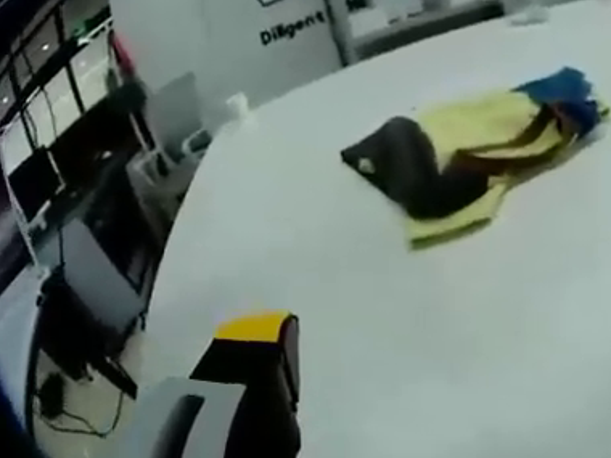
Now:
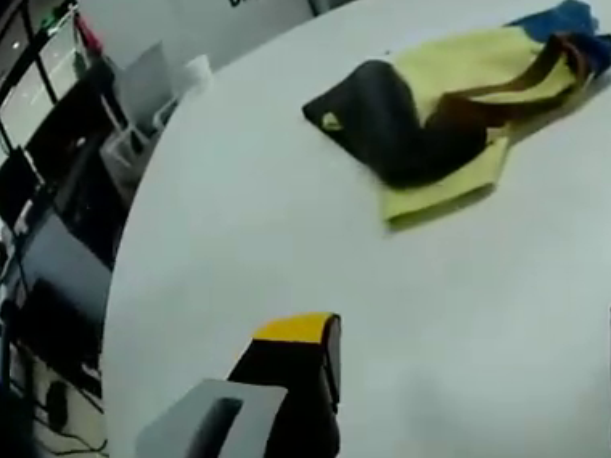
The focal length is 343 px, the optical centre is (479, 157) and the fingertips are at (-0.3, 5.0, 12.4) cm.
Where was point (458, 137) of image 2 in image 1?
[466, 183]
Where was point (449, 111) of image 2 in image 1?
[459, 163]
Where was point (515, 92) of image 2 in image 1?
[511, 149]
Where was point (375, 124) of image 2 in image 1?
[403, 170]
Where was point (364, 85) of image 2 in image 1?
[394, 138]
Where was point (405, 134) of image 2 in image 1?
[427, 178]
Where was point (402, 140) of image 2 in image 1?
[424, 183]
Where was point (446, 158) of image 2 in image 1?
[455, 198]
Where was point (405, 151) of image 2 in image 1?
[426, 192]
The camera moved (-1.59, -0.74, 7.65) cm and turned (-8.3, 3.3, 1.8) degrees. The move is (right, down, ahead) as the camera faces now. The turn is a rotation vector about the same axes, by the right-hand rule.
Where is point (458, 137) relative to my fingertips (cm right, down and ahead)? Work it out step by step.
In image 1: (466, 183)
Lens distortion: small
Without the rotation = (466, 183) rotated by (8.3, -3.3, -1.8) degrees = (446, 134)
Shift in x = 446 - 458 = -12 px
Pixels from centre = 446 - 479 = -33 px
Depth = (focal length * move right - pixels from centre * move ahead) / shift = (343 * (-1.59) - (-33) * 7.65) / (-12) = (-545.37 - (-252.45)) / (-12) = -292.92 / (-12) = 24.4 cm
Right of the camera = (x - centre x) * depth / focal length = (458 - 479) * 24.4 / 343 = -1.5 cm
Down from the camera = (y - centre y) * depth / focal length = (137 - 157) * 24.4 / 343 = -1.4 cm
Offset = (right, down, depth) - fingertips = (-1.5, -1.4, 24.4) - (-0.3, 5.0, 12.4) = (-1.2, -6.4, 12.0) cm
Would the fingertips close on that exact spot? no
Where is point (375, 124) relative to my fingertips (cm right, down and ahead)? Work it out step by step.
In image 1: (403, 170)
Lens distortion: small
Without the rotation = (403, 170) rotated by (8.3, -3.3, -1.8) degrees = (381, 123)
Shift in x = 381 - 375 = 6 px, too small to triangulate
Depth ≈ 26.5 cm
Right of the camera ≈ -8.3 cm
Down from the camera ≈ -2.6 cm
Offset = (right, down, depth) - fingertips = (-8.3, -2.6, 26.5) - (-0.3, 5.0, 12.4) = (-8.0, -7.6, 14.1) cm
Would the fingertips close on that exact spot? no
